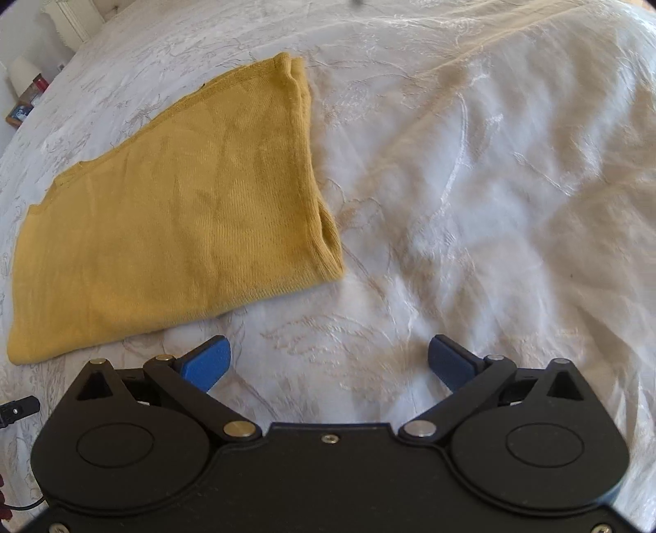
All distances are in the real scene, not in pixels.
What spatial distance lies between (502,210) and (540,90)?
113mm

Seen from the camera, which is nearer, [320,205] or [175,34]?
[320,205]

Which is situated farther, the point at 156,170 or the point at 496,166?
the point at 156,170

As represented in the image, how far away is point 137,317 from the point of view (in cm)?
16.8

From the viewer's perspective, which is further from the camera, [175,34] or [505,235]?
[175,34]

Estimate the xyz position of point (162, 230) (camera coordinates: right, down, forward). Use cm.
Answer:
(-11.9, -2.7, 19.1)

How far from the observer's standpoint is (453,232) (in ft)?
0.518

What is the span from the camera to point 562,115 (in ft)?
0.502

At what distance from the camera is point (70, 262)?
0.210 metres

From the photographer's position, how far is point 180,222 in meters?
0.189

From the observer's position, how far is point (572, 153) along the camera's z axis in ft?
0.490

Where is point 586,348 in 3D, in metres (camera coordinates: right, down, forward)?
(0.129, 0.040, 0.112)

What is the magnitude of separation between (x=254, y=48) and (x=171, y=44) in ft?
0.978

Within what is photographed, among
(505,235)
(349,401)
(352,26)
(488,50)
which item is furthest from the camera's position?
(352,26)

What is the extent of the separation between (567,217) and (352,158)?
147 mm

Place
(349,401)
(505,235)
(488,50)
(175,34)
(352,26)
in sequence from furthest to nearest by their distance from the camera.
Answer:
1. (175,34)
2. (352,26)
3. (488,50)
4. (505,235)
5. (349,401)

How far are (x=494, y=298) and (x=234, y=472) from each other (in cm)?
14.0

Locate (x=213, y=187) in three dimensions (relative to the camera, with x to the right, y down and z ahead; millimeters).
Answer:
(-82, -57, 195)

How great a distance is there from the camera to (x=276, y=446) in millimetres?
52

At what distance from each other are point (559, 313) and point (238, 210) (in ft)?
0.643

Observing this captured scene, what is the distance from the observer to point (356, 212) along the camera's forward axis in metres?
0.174

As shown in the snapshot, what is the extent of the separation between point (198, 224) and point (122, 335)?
9.2 cm

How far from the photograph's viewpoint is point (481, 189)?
16.4 centimetres
